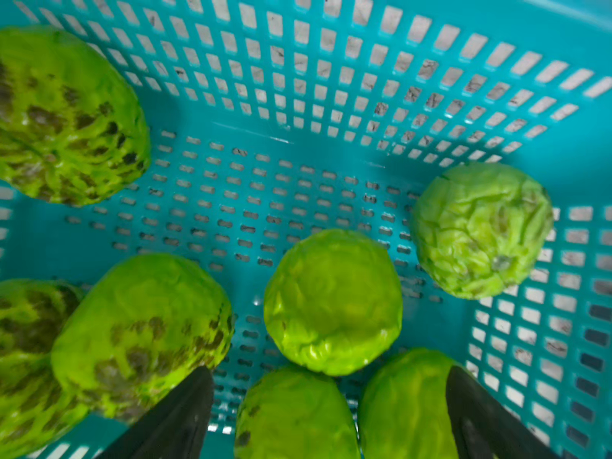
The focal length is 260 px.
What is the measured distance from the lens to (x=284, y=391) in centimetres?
12.9

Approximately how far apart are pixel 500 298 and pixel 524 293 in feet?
0.05

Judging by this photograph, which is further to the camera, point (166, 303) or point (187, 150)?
point (187, 150)

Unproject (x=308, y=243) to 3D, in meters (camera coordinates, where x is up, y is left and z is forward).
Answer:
(-0.007, -0.002, 0.132)

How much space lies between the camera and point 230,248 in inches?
6.70

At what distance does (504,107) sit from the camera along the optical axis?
110 mm

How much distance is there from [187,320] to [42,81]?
0.342 feet

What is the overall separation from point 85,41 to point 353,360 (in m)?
0.19

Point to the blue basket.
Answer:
(345, 98)

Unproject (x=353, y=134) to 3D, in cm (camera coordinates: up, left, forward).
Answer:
(5.6, -3.1, 16.2)

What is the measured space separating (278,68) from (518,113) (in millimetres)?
113

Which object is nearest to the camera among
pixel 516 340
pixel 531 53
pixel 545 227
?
pixel 531 53

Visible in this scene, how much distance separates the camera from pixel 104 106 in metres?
0.12

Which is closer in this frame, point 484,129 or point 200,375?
point 200,375

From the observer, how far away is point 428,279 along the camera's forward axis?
0.17 meters

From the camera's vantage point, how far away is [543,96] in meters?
0.10

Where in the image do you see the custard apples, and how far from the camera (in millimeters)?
(332,302), 115 millimeters

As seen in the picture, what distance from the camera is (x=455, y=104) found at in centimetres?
12.3

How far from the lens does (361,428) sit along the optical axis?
13.7 cm
